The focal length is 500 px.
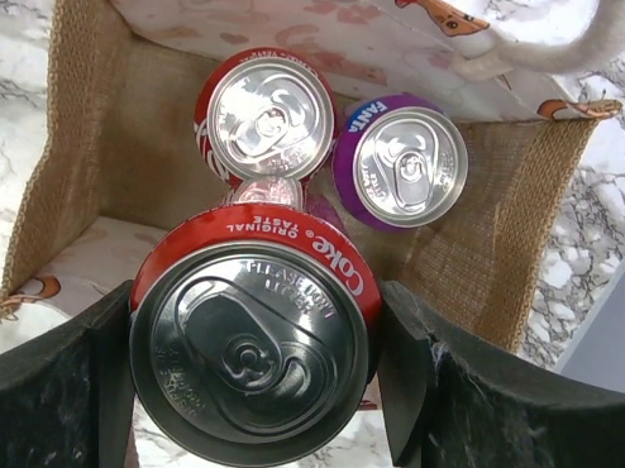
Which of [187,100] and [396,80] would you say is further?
[187,100]

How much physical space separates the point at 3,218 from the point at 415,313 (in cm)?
29.1

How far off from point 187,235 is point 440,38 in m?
0.14

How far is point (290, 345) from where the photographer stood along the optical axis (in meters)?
0.11

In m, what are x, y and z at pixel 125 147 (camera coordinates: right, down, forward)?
(-0.116, -0.054, 0.303)

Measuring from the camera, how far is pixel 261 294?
0.11 meters

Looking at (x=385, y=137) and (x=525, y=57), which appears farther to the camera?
(x=385, y=137)

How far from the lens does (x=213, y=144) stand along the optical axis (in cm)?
20.4

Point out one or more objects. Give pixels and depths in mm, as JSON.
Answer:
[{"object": "purple Fanta can", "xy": [399, 168], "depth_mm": 227}, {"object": "red Coke can", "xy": [251, 300], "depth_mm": 109}]

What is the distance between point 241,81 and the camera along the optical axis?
0.668 feet

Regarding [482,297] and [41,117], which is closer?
[482,297]

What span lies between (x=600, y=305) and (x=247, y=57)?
0.34m

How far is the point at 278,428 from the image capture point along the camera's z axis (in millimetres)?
114

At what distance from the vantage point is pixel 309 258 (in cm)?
11.2

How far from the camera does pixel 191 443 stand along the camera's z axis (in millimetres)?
115

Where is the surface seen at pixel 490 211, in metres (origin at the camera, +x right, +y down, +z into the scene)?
(0.083, -0.010, 0.237)

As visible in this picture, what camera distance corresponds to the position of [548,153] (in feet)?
0.69

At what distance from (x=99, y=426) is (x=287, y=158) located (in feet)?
0.45
